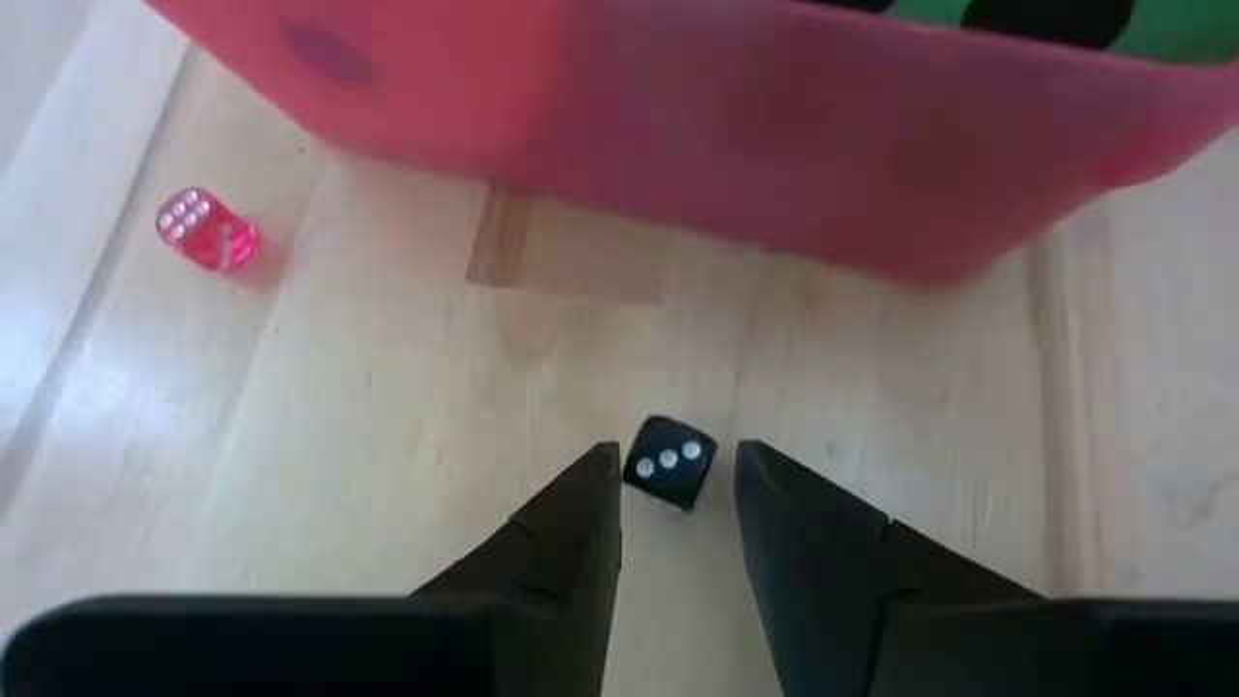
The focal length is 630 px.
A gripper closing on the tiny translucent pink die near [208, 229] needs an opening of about 1.4 cm.
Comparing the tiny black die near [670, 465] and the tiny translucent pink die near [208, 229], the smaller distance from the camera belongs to the tiny black die.
